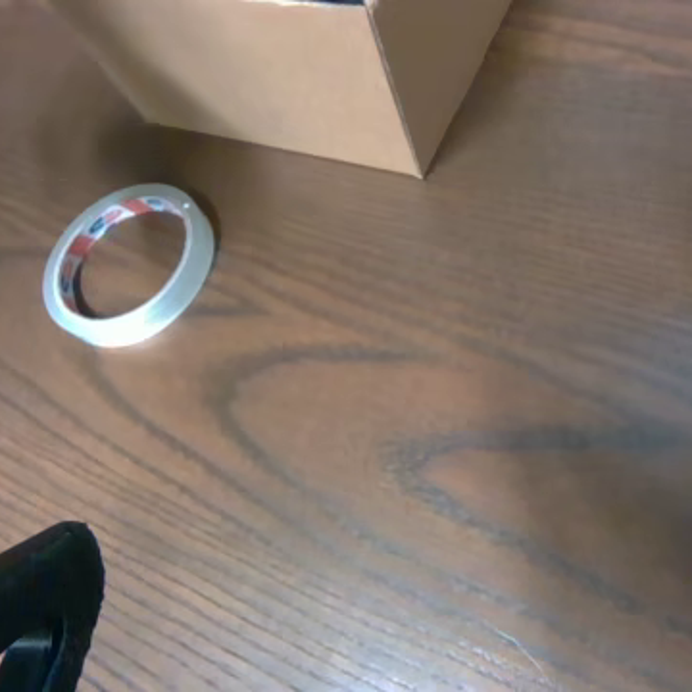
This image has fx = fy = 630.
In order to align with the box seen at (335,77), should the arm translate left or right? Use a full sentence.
To center on the box seen at (335,77), the arm must translate left.
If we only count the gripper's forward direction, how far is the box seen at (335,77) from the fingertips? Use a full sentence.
In the pointing direction, the distance still to close between the jaws and the box seen at (335,77) is 0.225 meters.
